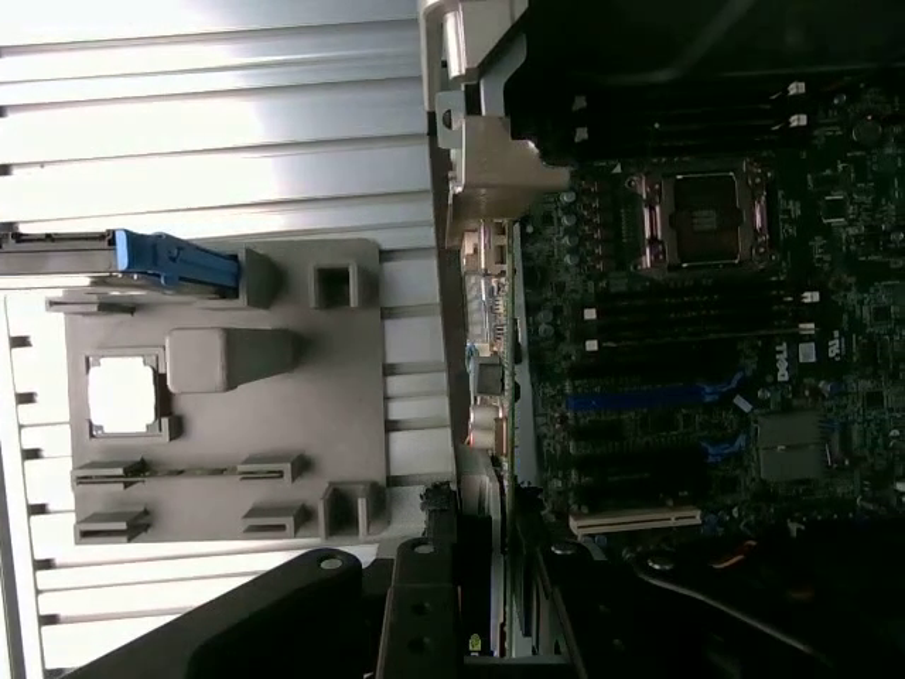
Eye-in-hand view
Edge to edge, how wide is the CPU socket?
(1) 0.134 metres (2) 0.086 metres (3) 0.056 metres
(2) 0.086 metres
What's the depth to the CPU socket?
(1) 0.716 metres (2) 0.368 metres
(2) 0.368 metres
